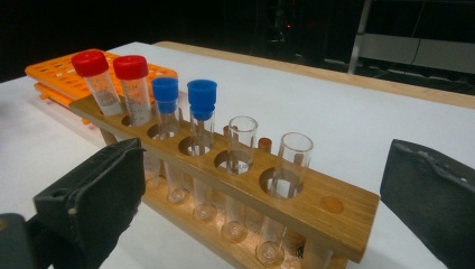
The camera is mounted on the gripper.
[INFO] the blue cap at column 202, row 86 overall length: 2 centimeters
